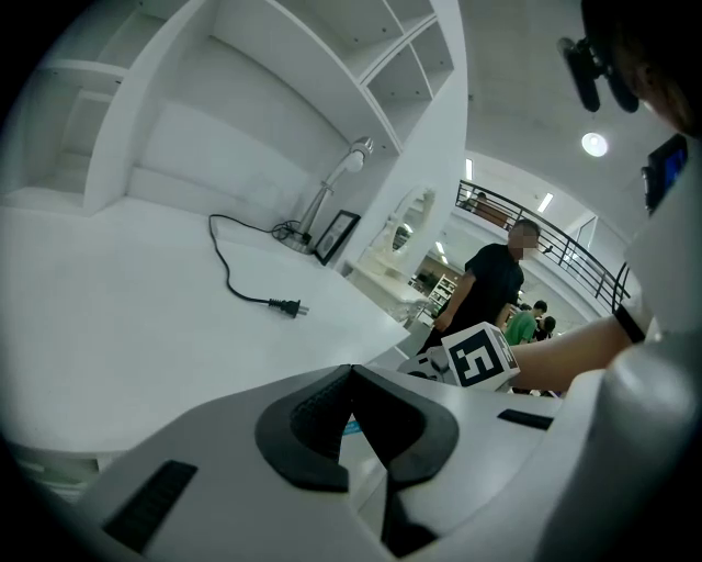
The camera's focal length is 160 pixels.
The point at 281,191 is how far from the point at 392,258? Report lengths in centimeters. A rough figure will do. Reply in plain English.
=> The distance from the point at 392,258 to the point at 281,191 is 107 cm.
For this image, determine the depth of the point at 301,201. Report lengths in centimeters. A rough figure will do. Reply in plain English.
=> The distance from the camera to the point at 301,201 is 64 cm.
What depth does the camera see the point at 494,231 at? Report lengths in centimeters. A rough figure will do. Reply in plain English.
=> Measured from the camera, the point at 494,231 is 282 cm away.
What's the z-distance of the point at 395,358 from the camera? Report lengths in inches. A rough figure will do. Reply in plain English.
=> The depth of the point at 395,358 is 17 in.
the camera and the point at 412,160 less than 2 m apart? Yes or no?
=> Yes
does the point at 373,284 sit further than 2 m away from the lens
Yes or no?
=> No
